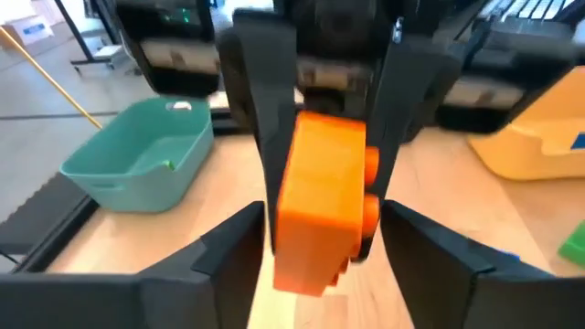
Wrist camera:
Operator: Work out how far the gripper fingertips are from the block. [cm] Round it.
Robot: ~4 cm.
